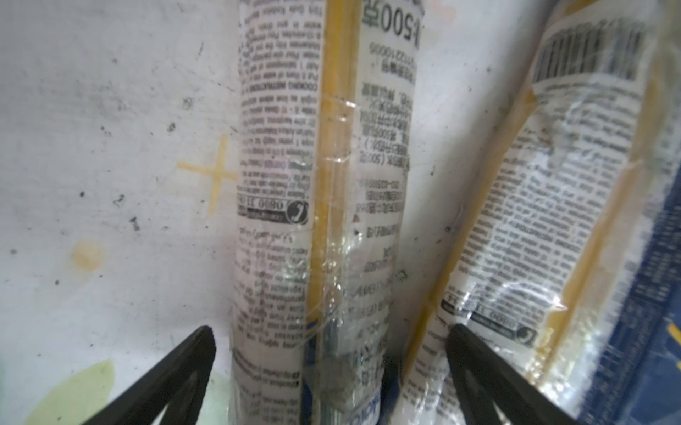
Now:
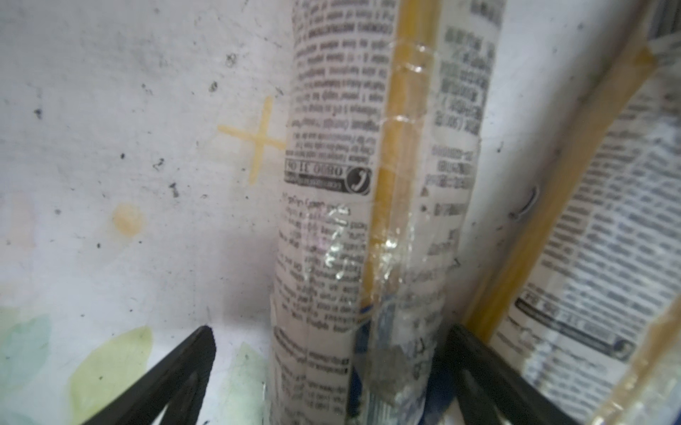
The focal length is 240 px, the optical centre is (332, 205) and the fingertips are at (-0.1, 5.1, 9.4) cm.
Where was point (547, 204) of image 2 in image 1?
[466, 219]
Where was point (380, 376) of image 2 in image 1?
[329, 385]
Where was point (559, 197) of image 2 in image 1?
[473, 212]
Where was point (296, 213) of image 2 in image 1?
[246, 242]
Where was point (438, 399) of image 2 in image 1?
[389, 402]
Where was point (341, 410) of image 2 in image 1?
[294, 421]
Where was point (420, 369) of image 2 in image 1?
[368, 375]
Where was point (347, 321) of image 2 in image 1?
[295, 337]
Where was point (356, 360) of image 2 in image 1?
[305, 373]
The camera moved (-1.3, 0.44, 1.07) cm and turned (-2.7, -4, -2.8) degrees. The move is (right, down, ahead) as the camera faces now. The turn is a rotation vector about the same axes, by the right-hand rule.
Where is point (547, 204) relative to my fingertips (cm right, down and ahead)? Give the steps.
Match in image 1: (466, 219)
Lens distortion: small
Without the rotation = (466, 219) rotated by (2.7, 4, 2.8) degrees = (488, 215)
Shift in x = 488 - 547 = -59 px
Pixels from centre = 488 - 332 = 156 px
Depth = (focal length * move right - pixels from centre * move ahead) / shift = (240 * (-1.3) - 156 * 1.07) / (-59) = (-312 - 166.92) / (-59) = -478.92 / (-59) = 8.1 cm
Right of the camera = (x - centre x) * depth / focal length = (547 - 332) * 8.1 / 240 = 7.3 cm
Down from the camera = (y - centre y) * depth / focal length = (204 - 205) * 8.1 / 240 = 0.0 cm
Offset = (right, down, depth) - fingertips = (7.3, 0.0, 8.1) - (-0.1, 5.1, 9.4) = (7.4, -5.1, -1.3) cm
If I closed now, would that point be between the fingertips? no
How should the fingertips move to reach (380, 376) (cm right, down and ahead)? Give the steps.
Match in image 1: (329, 385)
Lens distortion: small
Without the rotation = (329, 385) rotated by (2.7, 4, 2.8) degrees = (337, 368)
Shift in x = 337 - 380 = -43 px
Pixels from centre = 337 - 332 = 5 px
Depth = (focal length * move right - pixels from centre * move ahead) / shift = (240 * (-1.3) - 5 * 1.07) / (-43) = (-312 - 5.35) / (-43) = -317.35 / (-43) = 7.4 cm
Right of the camera: about 1.5 cm
Down from the camera: about 5.0 cm
Offset = (right, down, depth) - fingertips = (1.5, 5.0, 7.4) - (-0.1, 5.1, 9.4) = (1.6, -0.1, -2.0) cm
If I closed now, would that point be between the fingertips? maybe
